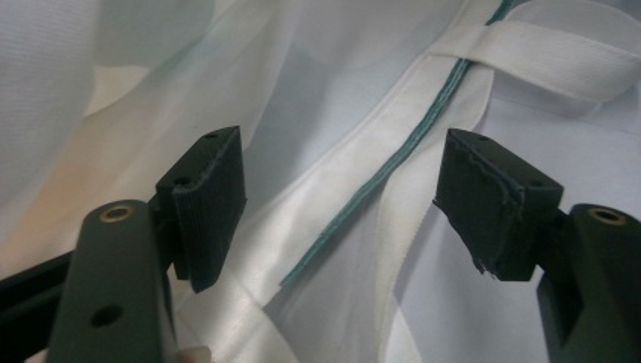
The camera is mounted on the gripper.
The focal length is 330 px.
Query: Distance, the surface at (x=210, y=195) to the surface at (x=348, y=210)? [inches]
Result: 3.1 inches.
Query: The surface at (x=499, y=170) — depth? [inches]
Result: 3.2 inches.
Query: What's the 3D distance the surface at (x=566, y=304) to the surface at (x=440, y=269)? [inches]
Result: 2.9 inches.
